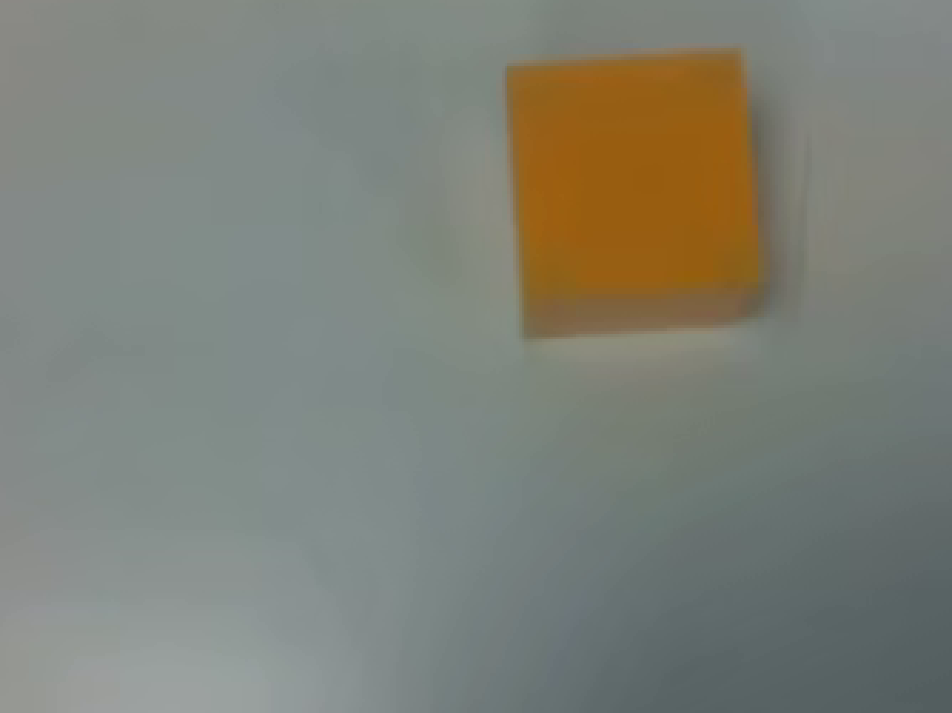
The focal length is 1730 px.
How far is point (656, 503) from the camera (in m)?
0.323
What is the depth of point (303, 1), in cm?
33.8
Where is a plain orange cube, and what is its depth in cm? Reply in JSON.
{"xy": [639, 235], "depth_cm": 29.0}
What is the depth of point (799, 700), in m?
0.318
